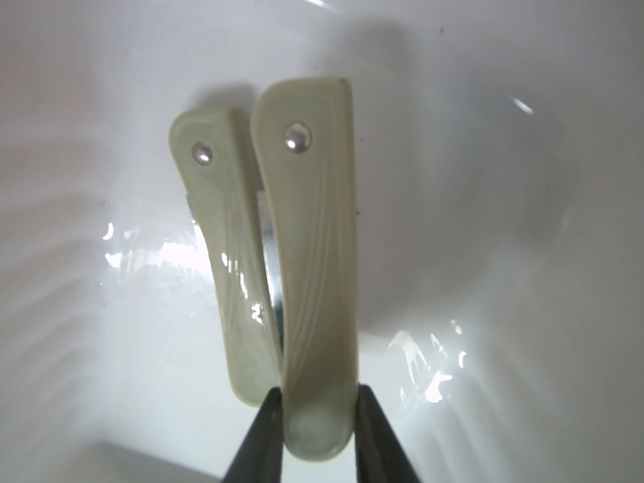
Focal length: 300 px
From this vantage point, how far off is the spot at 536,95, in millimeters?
Approximately 81 mm.
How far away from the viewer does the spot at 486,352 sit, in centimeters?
It's 10.2 cm away.
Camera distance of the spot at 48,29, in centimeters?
6.6 cm.
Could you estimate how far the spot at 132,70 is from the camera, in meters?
Roughly 0.079 m.
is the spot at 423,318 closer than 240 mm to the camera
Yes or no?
yes
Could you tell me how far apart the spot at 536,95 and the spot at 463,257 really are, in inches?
About 1.9 in.
